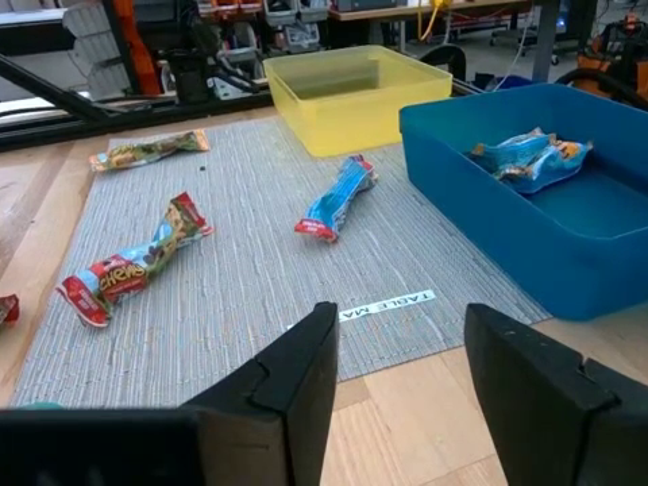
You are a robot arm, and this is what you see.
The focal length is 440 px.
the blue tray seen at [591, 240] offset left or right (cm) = right by 10.9
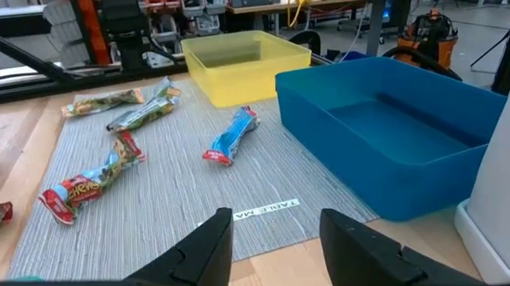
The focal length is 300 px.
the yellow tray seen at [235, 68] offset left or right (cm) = left by 3.2
